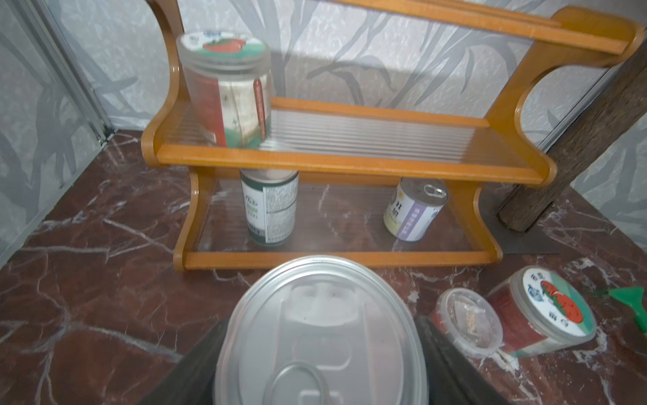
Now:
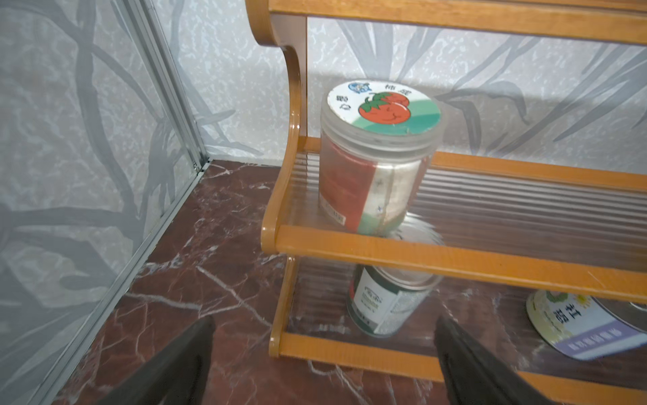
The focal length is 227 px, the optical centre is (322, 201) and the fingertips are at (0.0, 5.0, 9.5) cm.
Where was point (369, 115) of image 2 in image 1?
[209, 48]
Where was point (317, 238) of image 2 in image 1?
[192, 150]
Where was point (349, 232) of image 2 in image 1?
[220, 146]
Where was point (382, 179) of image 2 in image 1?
[226, 94]
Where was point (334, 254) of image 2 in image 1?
[205, 160]
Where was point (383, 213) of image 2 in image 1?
[239, 126]
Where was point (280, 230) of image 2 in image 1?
[161, 147]
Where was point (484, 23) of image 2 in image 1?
out of view
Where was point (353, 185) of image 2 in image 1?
[211, 103]
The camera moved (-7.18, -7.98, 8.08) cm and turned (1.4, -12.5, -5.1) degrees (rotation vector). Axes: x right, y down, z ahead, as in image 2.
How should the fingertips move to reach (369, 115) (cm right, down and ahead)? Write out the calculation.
Same point in image 1: (209, 48)
Lens distortion: small
With the camera's turn undone = (209, 48) rotated by (-1.4, 12.5, 5.1) degrees = (279, 60)
Shift in x = 279 − 369 = -90 px
Pixels from centre = 279 − 322 = -43 px
Depth = (focal length × move right − pixels from centre × move ahead) / shift = (227 × (-7.18) − (-43) × 8.08) / (-90) = (-1629.86 − (-347.44)) / (-90) = -1282.42 / (-90) = 14.2 cm
Right of the camera ≈ 3.0 cm
Down from the camera ≈ -5.0 cm
From the fingertips = (right, down, depth) − fingertips = (3.0, -5.0, 14.2) − (0.0, 5.0, 9.5) = (3.0, -10.0, 4.7) cm
Between the fingers? no
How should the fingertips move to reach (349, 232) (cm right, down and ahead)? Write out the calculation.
Same point in image 1: (220, 146)
Lens distortion: small, but non-square pixels can throw off triangulation
Depth by eye ≈ 18.6 cm
Right of the camera ≈ 2.3 cm
Down from the camera ≈ 2.3 cm
From the fingertips = (right, down, depth) − fingertips = (2.3, 2.3, 18.6) − (0.0, 5.0, 9.5) = (2.3, -2.7, 9.1) cm
Between the fingers? no
